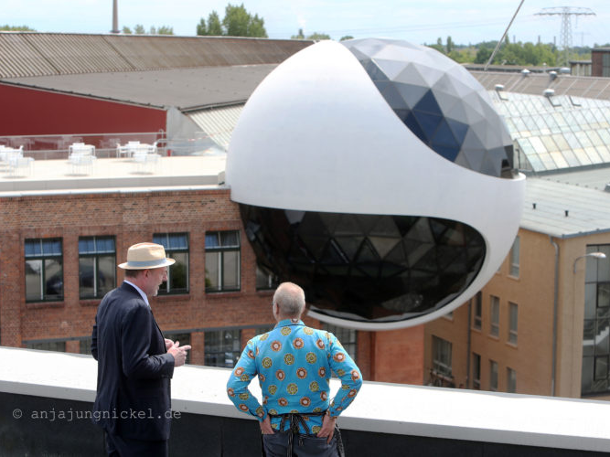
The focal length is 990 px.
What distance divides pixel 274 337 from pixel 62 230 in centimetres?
2088

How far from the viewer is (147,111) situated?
38747 millimetres

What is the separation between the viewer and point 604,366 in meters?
31.5

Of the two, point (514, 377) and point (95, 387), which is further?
point (514, 377)

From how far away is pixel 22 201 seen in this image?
1003 inches

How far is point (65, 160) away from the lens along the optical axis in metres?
27.7

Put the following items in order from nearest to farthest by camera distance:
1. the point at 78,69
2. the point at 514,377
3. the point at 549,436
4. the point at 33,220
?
the point at 549,436
the point at 33,220
the point at 514,377
the point at 78,69

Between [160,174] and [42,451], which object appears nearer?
[42,451]

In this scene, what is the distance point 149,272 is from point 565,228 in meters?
26.8

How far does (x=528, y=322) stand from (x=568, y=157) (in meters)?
13.4

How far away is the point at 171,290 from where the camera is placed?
27.0m

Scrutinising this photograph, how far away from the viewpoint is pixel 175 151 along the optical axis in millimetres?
29686

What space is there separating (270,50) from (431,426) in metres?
62.8

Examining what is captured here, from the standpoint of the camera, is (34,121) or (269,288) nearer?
(269,288)

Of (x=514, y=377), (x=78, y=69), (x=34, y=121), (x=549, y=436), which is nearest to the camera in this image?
(x=549, y=436)

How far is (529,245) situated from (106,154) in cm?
1375

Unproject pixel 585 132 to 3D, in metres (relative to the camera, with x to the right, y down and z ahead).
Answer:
(13.05, -4.44, 45.97)

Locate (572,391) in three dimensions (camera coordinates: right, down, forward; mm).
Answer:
(8334, 5095, 30863)

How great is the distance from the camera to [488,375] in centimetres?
3507

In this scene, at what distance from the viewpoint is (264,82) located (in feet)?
80.6

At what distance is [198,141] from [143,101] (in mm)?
7559

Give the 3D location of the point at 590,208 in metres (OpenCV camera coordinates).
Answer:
(9.74, -0.67, 33.75)

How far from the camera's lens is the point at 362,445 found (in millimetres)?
6004
